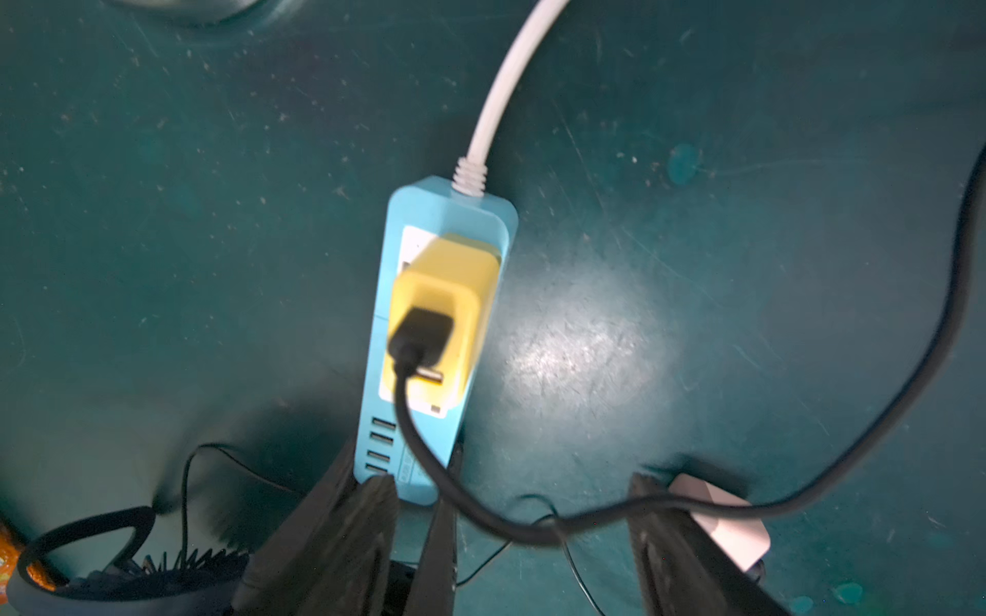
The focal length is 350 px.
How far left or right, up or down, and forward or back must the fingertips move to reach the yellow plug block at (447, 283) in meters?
Left by 0.017 metres / up by 0.046 metres / forward by 0.033 metres

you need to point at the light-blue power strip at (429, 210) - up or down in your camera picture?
Up

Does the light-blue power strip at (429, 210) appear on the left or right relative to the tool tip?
Left

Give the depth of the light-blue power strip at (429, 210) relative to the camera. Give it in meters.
Roughly 0.132 metres

